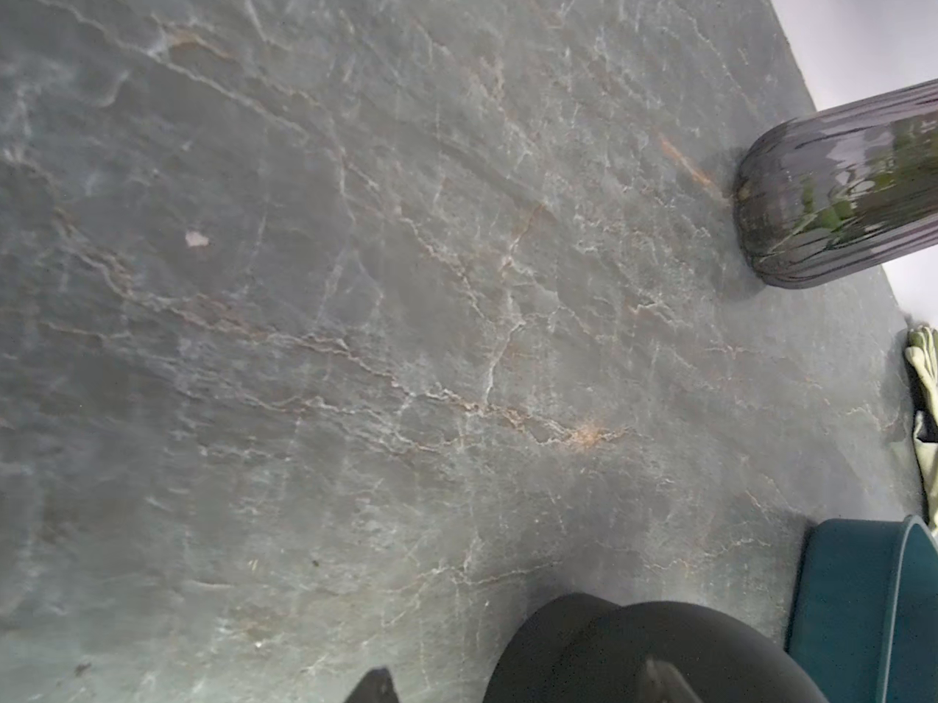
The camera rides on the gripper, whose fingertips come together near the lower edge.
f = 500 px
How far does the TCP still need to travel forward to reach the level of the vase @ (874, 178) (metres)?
0.248 m.
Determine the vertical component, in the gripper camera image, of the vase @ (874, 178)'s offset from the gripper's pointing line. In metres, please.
Up 0.074 m.
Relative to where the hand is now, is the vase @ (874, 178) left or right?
Right.
